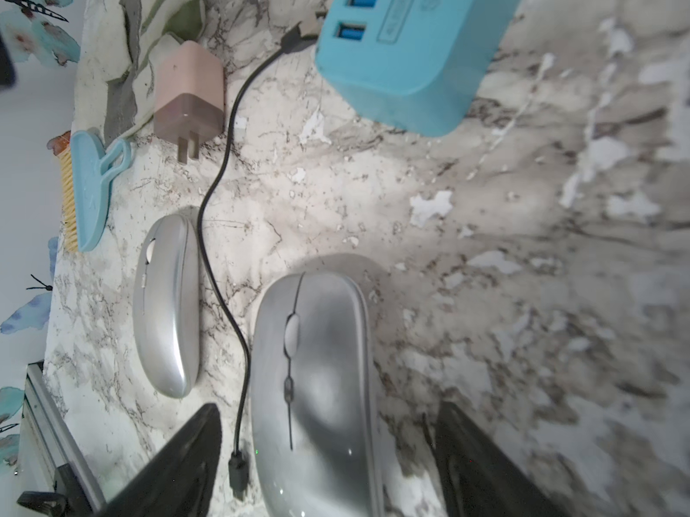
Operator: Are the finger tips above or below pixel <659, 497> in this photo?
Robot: In the photo, the finger tips are above pixel <659, 497>.
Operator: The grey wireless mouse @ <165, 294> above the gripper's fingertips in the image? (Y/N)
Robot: Y.
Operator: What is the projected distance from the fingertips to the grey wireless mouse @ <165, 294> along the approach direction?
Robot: Roughly 8.2 cm ahead of the tips.
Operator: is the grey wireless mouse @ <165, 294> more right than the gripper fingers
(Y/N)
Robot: N
